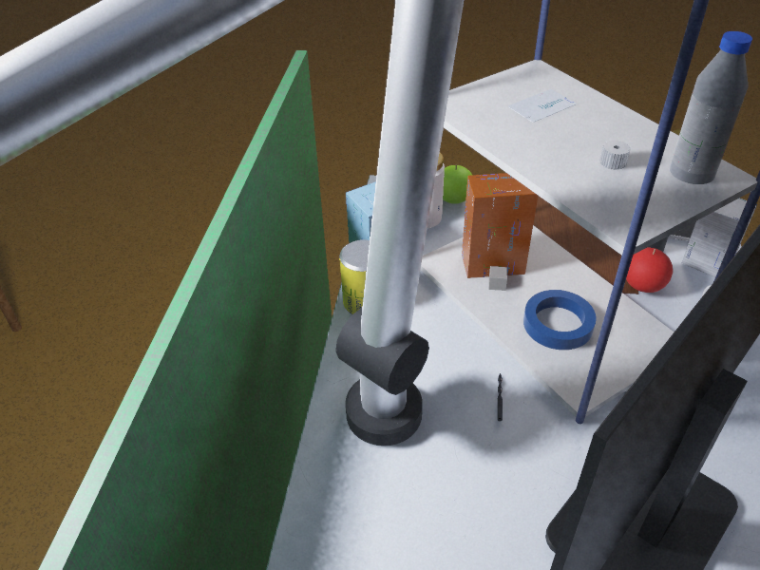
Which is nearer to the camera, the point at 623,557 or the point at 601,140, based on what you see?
the point at 623,557

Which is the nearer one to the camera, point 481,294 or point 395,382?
point 395,382

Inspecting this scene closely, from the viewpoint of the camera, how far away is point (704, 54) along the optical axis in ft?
11.041

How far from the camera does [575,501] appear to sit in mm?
437

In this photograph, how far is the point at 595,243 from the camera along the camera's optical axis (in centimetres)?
130.3

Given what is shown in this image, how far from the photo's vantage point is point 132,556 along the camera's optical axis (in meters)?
0.752

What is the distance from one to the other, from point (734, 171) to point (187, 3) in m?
0.705

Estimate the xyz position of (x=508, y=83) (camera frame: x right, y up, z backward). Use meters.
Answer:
(0.195, 0.305, -1.087)

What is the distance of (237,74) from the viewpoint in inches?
130.21

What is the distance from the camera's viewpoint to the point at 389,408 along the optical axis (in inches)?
38.44

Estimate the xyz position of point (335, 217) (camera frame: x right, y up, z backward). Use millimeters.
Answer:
(-155, 239, -2525)

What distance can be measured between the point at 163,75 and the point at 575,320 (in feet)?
8.952

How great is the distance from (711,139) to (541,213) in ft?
1.744

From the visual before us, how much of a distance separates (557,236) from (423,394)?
17.52 inches

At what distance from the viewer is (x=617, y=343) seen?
111.3 cm

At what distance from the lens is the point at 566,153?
946mm
